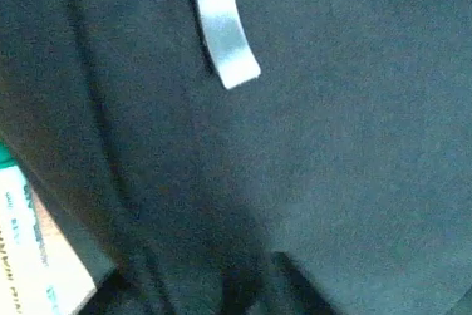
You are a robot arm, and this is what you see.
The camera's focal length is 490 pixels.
The marker @ (x=18, y=234) lies at roughly 5 inches from the camera.
The zip @ (x=232, y=58) lies at roughly 6 inches from the camera.
The bag @ (x=283, y=48) lies at roughly 7 inches from the camera.
The lateral and vertical move bringing the gripper in line with the bag @ (x=283, y=48) is 1 inch to the right and 1 inch up.
For pointing at the zip @ (x=232, y=58), the required shift in the wrist image is up.
